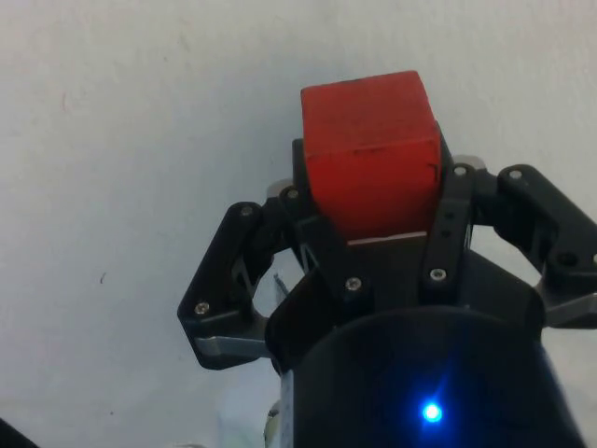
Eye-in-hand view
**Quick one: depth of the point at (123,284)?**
0.517 meters from the camera.

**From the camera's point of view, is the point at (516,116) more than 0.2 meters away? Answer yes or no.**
Yes.

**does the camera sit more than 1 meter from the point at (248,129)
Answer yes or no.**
No.

